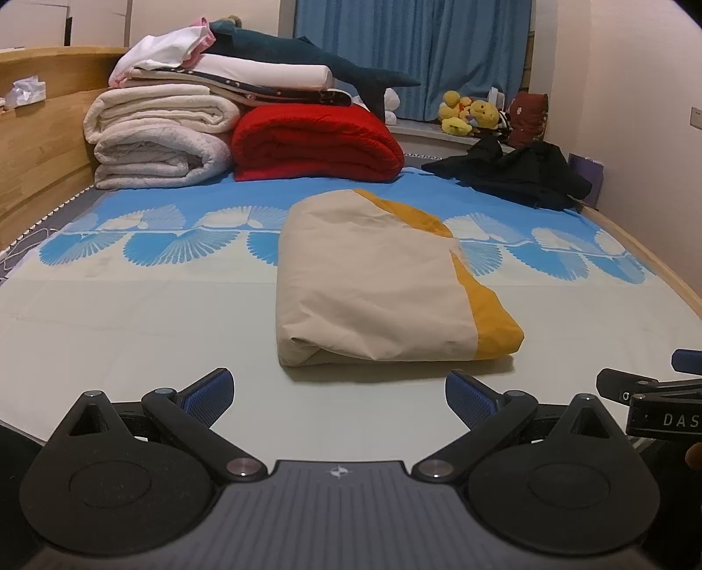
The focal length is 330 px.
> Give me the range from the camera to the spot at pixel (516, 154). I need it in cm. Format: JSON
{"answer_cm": 111.3}
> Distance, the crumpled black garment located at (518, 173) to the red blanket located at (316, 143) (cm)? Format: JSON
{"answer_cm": 78.7}
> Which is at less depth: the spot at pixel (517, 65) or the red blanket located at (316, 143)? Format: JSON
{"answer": "red blanket located at (316, 143)"}
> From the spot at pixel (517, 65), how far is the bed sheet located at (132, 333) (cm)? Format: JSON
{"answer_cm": 266.1}
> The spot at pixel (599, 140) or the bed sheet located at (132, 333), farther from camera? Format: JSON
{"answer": "spot at pixel (599, 140)"}
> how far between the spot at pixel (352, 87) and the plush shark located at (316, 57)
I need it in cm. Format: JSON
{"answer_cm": 19.8}
